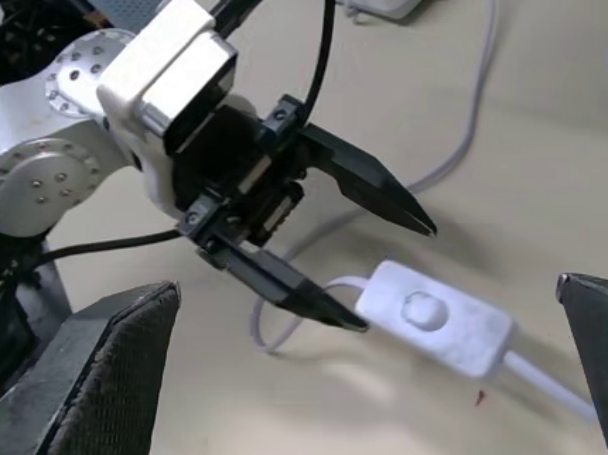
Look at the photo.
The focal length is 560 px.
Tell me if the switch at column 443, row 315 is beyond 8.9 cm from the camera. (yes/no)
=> yes
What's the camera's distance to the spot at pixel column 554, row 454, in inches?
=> The depth is 8.1 in.
